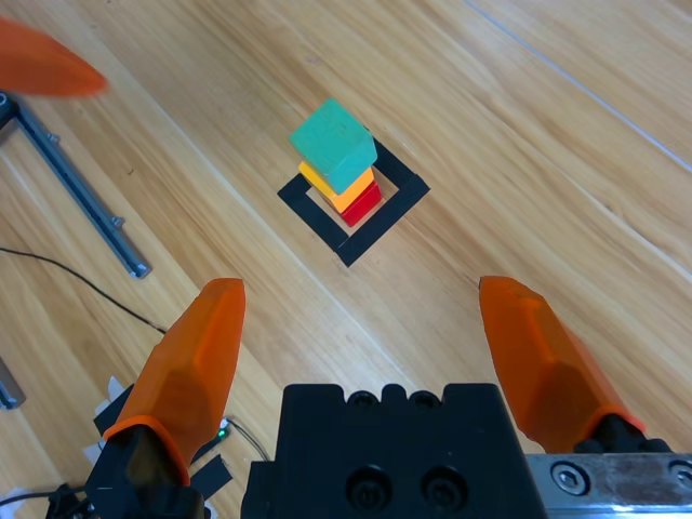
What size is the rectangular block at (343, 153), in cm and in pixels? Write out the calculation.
True size ≈ 5.1 cm
Edges: (308, 118), (362, 172)
Apparent size = √((362 - 308)² + (172 - 118)²) = 76 px
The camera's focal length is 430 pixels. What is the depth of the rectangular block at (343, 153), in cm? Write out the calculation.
Depth = focal length × true size / apparent size = 430 × 5.1 / 76 = 28.9 cm
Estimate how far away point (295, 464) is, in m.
0.070
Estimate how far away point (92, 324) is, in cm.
42.5
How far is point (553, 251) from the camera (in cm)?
35.1
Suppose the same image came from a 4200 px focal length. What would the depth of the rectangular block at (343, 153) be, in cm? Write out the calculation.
Depth = focal length × true size / apparent size = 4200 × 5.1 / 76 = 281.8 cm
